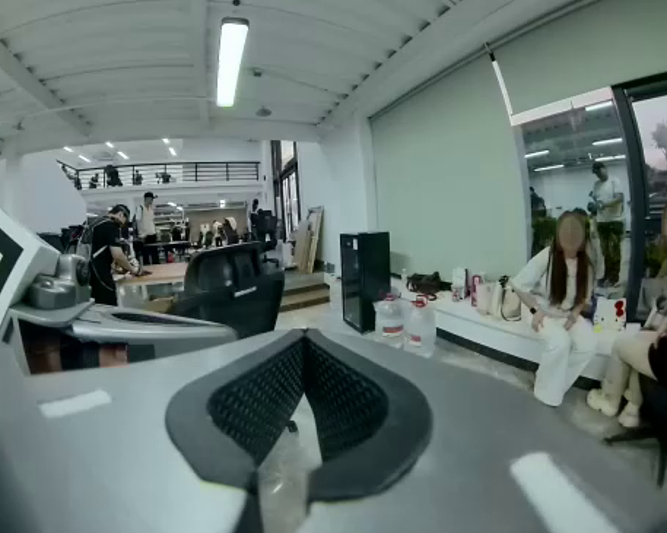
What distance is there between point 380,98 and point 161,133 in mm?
3170

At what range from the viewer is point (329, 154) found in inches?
136.90

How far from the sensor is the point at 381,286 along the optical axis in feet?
8.27

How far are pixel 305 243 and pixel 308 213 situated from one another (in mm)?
645

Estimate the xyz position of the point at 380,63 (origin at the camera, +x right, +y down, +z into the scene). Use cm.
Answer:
(60.8, -229.4, 186.1)

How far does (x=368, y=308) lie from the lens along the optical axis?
8.110 feet

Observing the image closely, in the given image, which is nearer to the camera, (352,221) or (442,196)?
(442,196)

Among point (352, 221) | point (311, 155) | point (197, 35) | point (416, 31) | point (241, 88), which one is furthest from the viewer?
point (311, 155)

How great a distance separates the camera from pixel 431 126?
1.98 m

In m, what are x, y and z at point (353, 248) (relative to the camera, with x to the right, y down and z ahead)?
(0.224, -0.187, 2.401)

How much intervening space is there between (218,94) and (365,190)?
7.146 ft

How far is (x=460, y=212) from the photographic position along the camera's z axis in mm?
2006

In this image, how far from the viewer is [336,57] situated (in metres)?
1.71

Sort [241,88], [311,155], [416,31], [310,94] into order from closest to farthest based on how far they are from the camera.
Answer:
[416,31], [241,88], [310,94], [311,155]

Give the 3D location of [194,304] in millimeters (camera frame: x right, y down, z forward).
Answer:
(-470, 147, 684)

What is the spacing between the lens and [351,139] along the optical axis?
9.475 feet

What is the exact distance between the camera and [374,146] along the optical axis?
9.165 ft

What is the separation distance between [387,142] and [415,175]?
662mm

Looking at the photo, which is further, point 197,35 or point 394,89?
point 394,89

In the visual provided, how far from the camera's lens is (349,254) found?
249.7cm

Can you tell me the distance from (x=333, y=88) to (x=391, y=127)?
96.1cm

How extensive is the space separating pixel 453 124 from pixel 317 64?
5.326 ft

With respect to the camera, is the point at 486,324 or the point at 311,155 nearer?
the point at 486,324
